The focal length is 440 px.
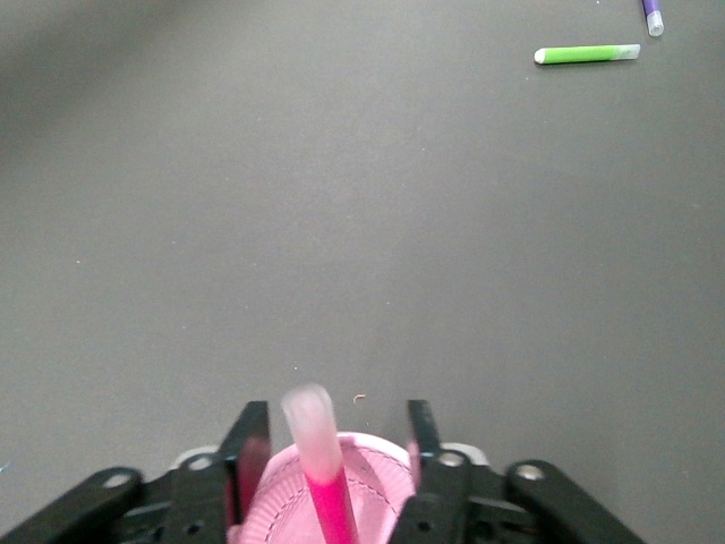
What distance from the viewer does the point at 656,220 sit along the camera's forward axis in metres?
0.382

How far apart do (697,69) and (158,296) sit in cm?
63.4

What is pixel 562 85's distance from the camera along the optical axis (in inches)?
18.87

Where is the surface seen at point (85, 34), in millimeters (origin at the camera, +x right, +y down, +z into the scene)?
(-296, -255, 459)

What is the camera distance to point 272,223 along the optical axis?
1.137 feet

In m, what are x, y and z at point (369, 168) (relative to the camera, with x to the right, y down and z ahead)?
(0.003, -0.096, 0.388)

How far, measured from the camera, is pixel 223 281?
12.41 inches

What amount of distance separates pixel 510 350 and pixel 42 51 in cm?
52.5

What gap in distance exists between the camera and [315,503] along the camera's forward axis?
152 millimetres

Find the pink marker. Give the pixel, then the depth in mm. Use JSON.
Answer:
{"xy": [320, 465], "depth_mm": 148}

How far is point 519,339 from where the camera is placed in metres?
0.309

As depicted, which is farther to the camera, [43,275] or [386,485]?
[43,275]

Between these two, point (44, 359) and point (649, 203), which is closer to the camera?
point (44, 359)

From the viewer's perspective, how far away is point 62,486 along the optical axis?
0.238 meters

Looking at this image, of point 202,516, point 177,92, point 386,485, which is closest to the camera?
point 202,516

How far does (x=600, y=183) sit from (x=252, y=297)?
1.070 feet

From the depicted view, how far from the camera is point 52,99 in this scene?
1.323 feet

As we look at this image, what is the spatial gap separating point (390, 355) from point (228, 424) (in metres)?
0.110
